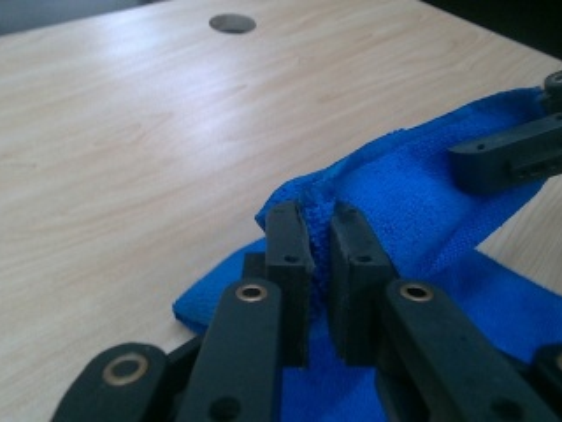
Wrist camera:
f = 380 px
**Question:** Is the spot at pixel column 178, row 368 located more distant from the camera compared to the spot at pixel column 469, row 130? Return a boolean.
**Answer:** false

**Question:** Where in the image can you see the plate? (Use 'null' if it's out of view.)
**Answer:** null

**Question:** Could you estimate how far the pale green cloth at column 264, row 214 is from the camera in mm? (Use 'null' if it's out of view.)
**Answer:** null

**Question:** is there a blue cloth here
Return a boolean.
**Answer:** true

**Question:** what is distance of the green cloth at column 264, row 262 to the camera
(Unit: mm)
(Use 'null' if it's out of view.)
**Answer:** null

